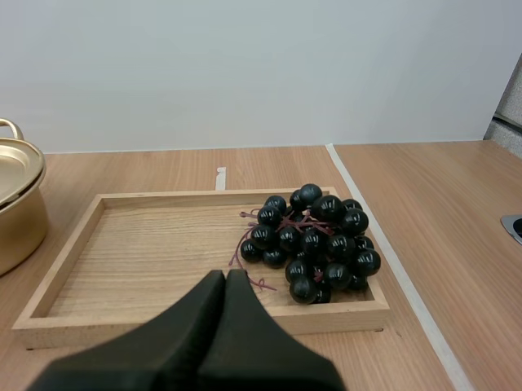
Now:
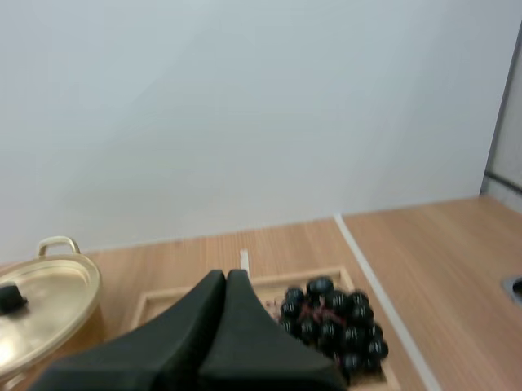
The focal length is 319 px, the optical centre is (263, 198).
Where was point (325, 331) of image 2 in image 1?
[307, 241]
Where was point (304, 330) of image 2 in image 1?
[283, 238]
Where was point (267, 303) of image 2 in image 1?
[243, 214]
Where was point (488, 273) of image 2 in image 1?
[489, 209]
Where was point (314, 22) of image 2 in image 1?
out of view
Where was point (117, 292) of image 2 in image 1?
[69, 195]
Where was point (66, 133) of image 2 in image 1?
out of view
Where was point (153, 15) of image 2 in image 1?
out of view
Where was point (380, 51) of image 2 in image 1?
out of view
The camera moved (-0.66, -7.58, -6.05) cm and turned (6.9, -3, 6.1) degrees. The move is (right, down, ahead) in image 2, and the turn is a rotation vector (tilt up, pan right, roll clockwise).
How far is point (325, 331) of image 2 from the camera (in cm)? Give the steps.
In image 1: (307, 241)
Lens distortion: small
With the camera's turn undone = (307, 241) rotated by (-6.9, 3, -6.1) degrees = (332, 275)
Disparity in y = 275 − 331 = -56 px
Pixels from centre = 275 − 198 = 77 px
Depth = (focal length × move down − pixels from centre × move ahead) ÷ disparity = (319 × (-7.58) − 77 × (-6.05)) ÷ (-56) = (-2418.02 − (-465.85)) ÷ (-56) = -1952.17 ÷ (-56) = 34.9 cm
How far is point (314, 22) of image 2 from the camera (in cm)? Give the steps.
In image 1: out of view, so can't triangulate
Estimated depth ≈ 47.3 cm
